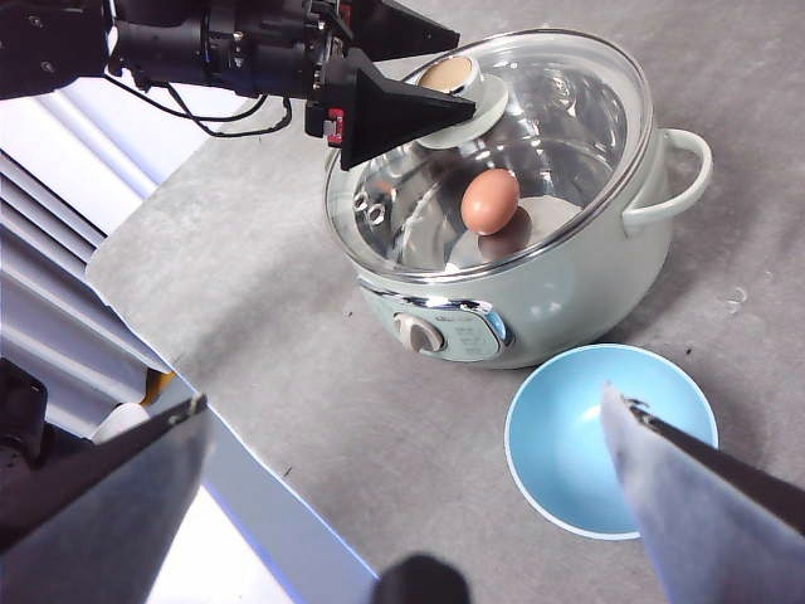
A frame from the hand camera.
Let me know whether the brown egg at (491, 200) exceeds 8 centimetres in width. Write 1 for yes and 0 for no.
0

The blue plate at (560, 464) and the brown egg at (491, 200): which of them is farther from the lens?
brown egg

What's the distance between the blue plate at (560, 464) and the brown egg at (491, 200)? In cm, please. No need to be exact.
20

